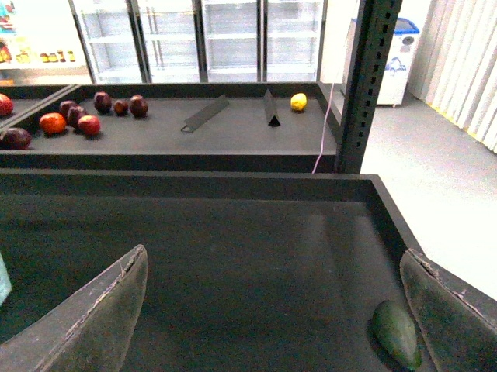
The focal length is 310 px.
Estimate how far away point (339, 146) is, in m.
0.806
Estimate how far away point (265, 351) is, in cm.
47.7
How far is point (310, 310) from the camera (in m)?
0.538
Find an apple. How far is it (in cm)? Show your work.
Location: (88, 123)
Edges: (78, 125), (99, 125)
Apparent span = 99 − 78 = 21 px
Real span ≈ 7.5 cm
Depth = focal length × real span ÷ apparent span = 310 × 7.5 ÷ 21 = 110.7 cm
